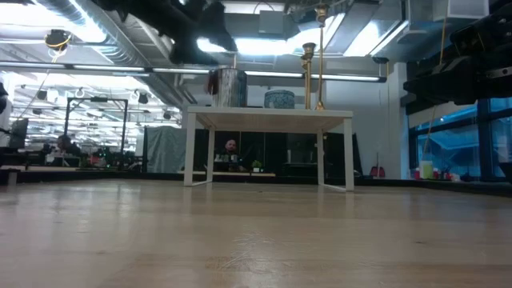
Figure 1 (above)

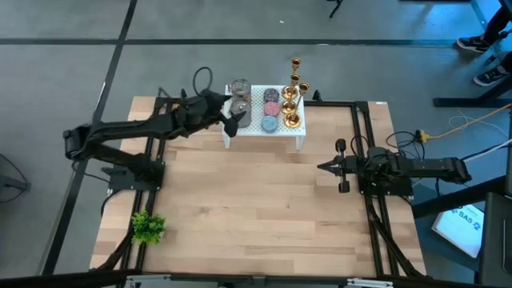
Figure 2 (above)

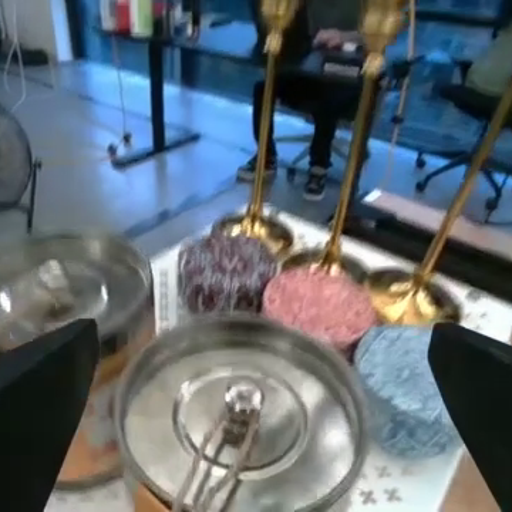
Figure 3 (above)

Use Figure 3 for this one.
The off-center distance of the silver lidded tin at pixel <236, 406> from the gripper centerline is 0.004 m left.
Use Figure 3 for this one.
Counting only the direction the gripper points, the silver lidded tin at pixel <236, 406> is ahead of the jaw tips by 0.047 m.
